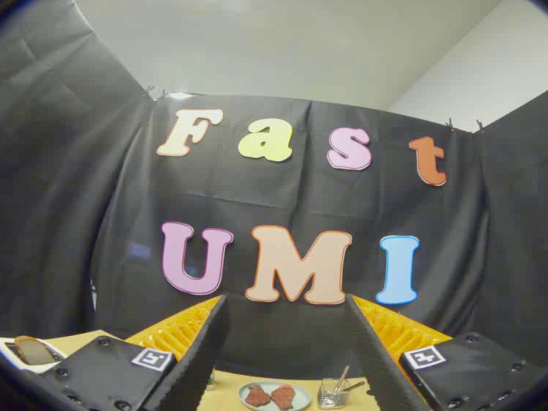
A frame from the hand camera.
point (x=320, y=50) range from camera: 1.627 meters.
point (x=132, y=166) to point (x=428, y=213) straight line: 1.255 meters.
distance camera to point (x=296, y=71): 1.887 meters.
range to point (x=132, y=166): 0.928 meters.
camera-to-point (x=304, y=78) distance: 1.947 meters.
sensor-to-point (x=318, y=165) distance: 0.878 meters.
